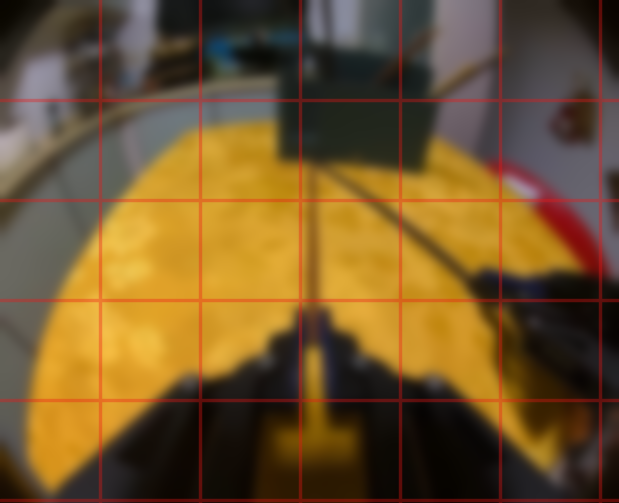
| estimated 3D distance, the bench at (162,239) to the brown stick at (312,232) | 12.8 cm |
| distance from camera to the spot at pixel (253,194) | 23.0 cm |
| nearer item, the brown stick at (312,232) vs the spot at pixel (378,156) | the brown stick at (312,232) |
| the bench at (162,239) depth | 17.6 cm |
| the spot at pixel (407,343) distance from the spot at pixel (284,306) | 7.5 cm |
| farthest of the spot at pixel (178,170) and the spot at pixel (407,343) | the spot at pixel (178,170) |
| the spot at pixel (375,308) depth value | 13.9 cm |
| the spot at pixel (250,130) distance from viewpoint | 42.9 cm |
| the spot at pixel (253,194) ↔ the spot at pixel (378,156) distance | 17.5 cm |
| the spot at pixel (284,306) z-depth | 13.8 cm |
